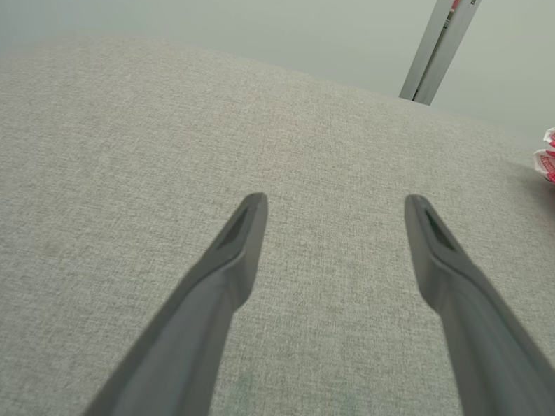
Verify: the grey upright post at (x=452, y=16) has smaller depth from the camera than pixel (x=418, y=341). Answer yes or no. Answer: no
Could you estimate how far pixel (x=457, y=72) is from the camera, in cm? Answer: 65.5 centimetres
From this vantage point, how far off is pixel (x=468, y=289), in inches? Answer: 2.7 inches
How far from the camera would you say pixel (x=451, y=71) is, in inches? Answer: 25.9 inches
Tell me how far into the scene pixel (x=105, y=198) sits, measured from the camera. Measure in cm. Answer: 22.2 centimetres
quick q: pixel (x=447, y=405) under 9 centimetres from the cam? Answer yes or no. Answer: no
